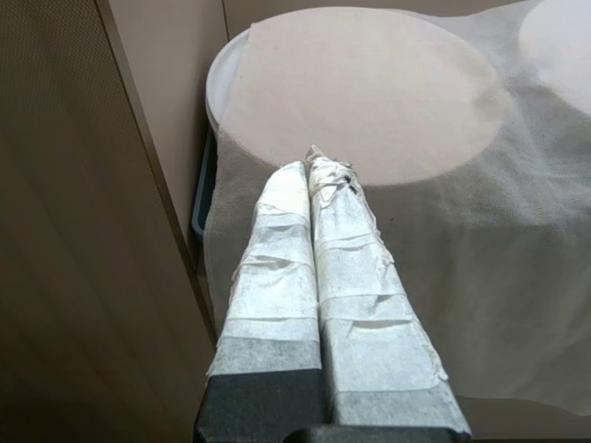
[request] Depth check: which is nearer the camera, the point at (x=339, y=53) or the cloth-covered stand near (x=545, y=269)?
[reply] the cloth-covered stand near (x=545, y=269)
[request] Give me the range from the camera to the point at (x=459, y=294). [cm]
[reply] 38.4 cm
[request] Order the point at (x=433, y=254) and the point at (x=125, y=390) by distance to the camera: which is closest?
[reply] the point at (x=433, y=254)
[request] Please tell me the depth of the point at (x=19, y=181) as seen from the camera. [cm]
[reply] 37.1 cm
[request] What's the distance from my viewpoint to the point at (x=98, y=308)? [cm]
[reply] 50.7 cm
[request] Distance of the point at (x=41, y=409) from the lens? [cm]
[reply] 70.3 cm
